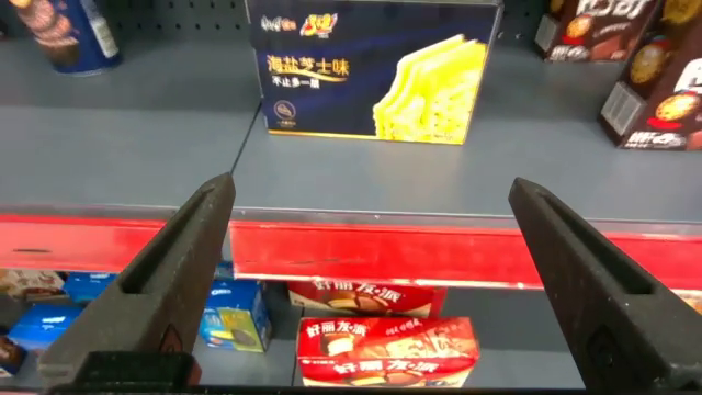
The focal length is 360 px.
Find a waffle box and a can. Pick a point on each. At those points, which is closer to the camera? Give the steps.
Waffle box: at (371, 65), depth ≈ 26.2 cm
Can: at (67, 22), depth ≈ 34.8 cm
Comparison: 26.2 < 34.8
Closer to the camera: waffle box
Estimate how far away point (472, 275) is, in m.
0.245
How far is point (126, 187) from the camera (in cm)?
26.3
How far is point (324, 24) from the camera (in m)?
0.244
